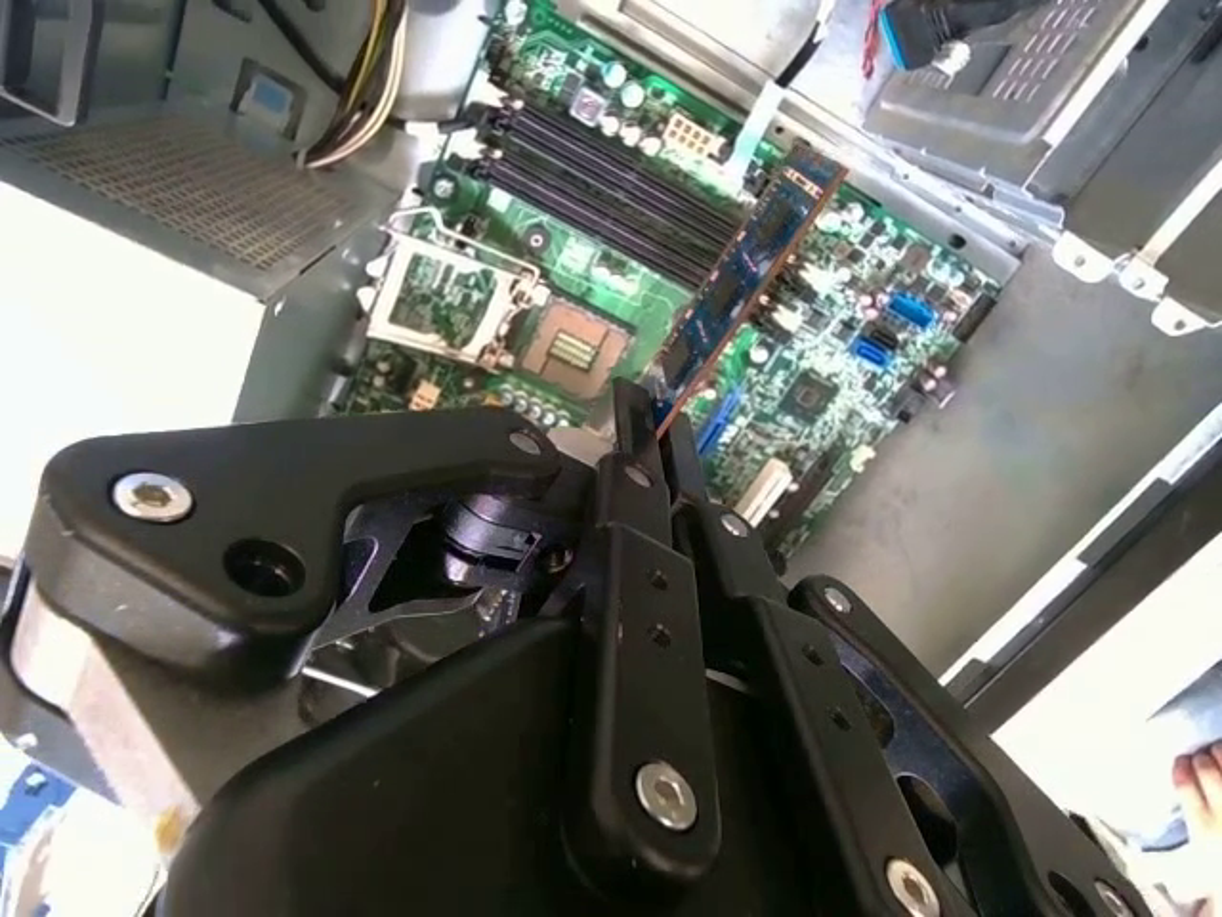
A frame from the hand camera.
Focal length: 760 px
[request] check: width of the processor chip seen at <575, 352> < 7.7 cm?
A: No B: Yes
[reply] B
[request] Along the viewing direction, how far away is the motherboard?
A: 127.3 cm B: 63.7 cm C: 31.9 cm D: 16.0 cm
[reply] C
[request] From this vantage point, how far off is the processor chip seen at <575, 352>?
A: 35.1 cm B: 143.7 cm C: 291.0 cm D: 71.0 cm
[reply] A
